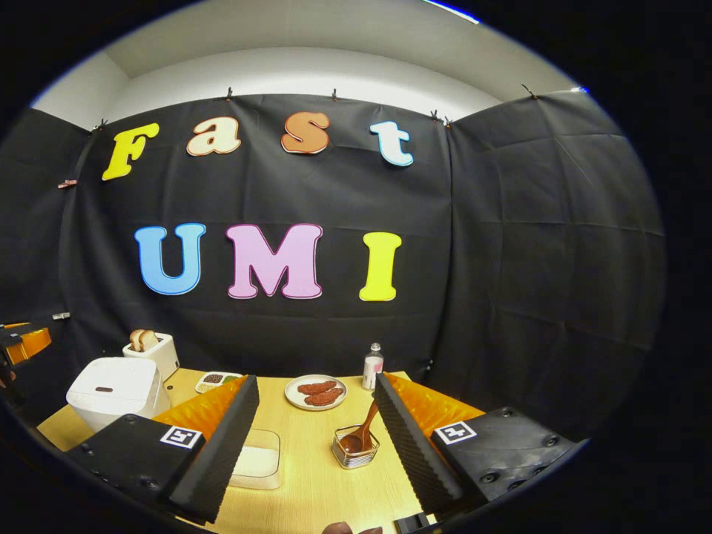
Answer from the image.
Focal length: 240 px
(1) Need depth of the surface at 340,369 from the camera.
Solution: Estimated at 90.4 cm.
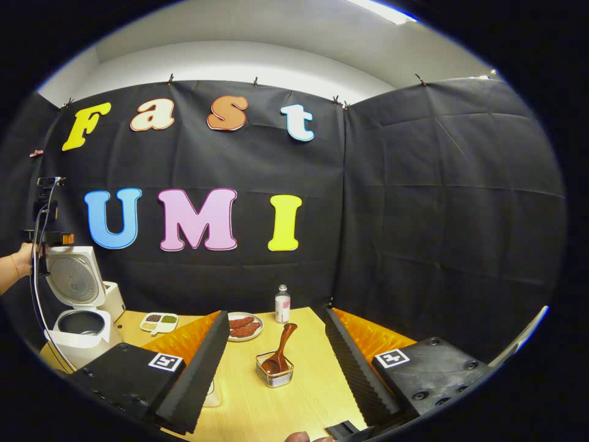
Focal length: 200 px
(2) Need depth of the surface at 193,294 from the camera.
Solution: Estimated at 76.9 cm.
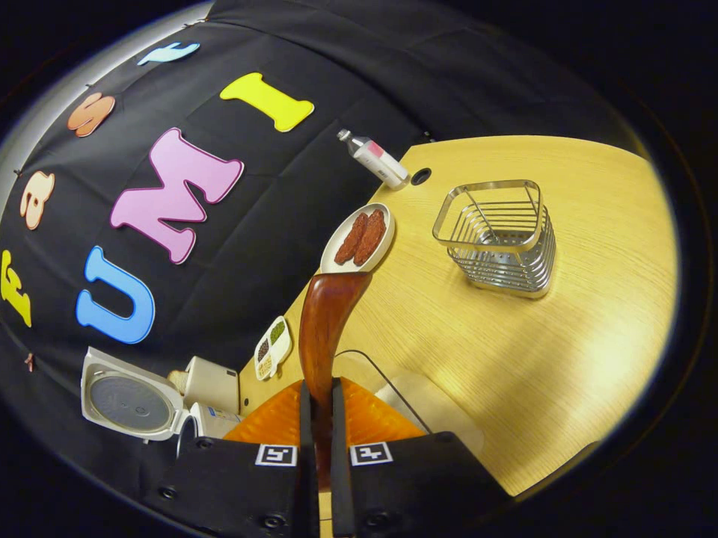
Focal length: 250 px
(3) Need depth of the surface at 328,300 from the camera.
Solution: Estimated at 10.2 cm.
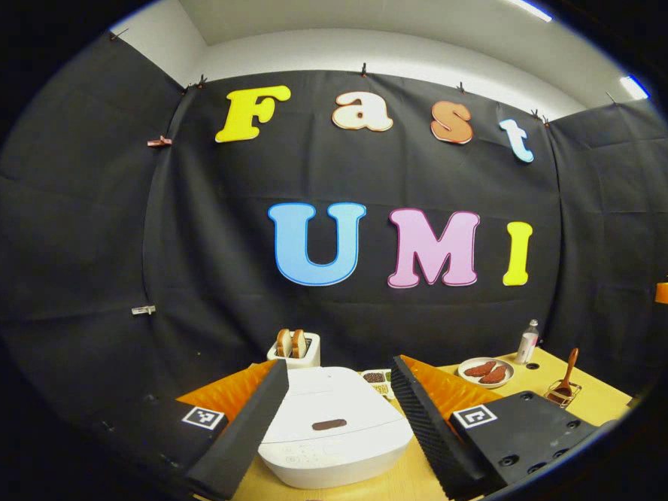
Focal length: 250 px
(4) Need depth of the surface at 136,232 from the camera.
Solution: Estimated at 65.5 cm.
